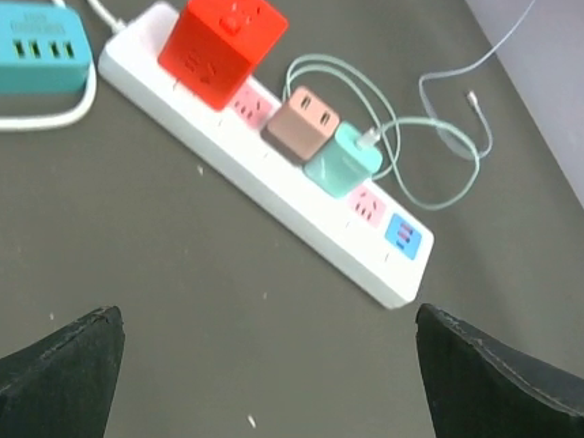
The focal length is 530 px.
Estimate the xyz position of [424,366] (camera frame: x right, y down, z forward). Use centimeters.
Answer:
(3.5, 3.9, 14.1)

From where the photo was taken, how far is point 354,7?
0.610 m

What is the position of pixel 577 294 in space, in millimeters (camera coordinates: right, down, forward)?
(325, 86, 613)

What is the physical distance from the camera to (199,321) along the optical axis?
352mm

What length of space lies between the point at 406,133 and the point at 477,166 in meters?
0.103

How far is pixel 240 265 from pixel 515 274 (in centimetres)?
32.5

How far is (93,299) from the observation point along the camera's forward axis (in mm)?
320

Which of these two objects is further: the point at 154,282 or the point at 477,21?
the point at 477,21

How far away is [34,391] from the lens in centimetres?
9.1

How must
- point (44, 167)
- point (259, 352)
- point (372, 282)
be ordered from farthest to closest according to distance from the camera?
1. point (372, 282)
2. point (259, 352)
3. point (44, 167)

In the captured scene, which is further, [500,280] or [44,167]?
[500,280]

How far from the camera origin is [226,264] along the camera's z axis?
1.252 ft

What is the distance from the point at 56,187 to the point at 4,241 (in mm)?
50

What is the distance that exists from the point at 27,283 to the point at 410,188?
0.360 metres

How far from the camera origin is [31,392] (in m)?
0.090

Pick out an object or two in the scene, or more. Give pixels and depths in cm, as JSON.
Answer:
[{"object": "brown plug", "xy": [305, 124], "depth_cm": 38.4}, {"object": "red cube plug", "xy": [221, 36], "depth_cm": 35.1}, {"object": "mint plug", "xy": [339, 165], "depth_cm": 39.9}]

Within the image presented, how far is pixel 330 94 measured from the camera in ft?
1.721

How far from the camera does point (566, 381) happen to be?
0.301ft
